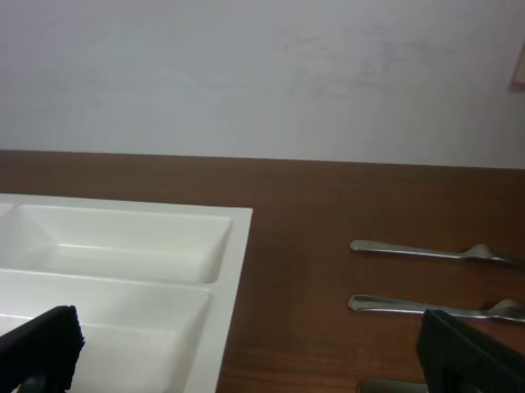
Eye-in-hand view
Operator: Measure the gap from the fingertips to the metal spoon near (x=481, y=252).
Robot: 15.3 inches.
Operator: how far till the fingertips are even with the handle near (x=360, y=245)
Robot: About 10.7 inches, forward only.
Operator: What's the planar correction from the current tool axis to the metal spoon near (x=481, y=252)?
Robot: Move the gripper 10.0 inches right and 5.7 inches down.
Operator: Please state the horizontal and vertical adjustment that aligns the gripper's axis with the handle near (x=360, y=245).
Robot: To center the handle near (x=360, y=245) on the tool axis, the gripper moves 5.0 inches right and 5.8 inches down.
